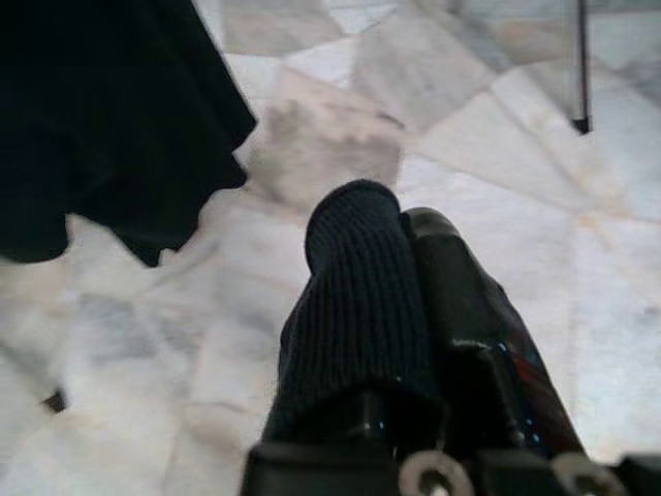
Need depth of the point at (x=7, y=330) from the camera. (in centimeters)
The depth is 78.6 centimeters.
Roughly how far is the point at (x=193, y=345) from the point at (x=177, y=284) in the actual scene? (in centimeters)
The distance is about 12.4 centimeters.
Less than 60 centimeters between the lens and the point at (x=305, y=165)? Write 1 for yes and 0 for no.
0
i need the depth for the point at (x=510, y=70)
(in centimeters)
The depth is 89.9 centimeters.
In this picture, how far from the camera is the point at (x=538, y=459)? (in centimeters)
6.3 centimeters or so.
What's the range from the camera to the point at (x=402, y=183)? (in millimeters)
I'd say 816 millimeters.
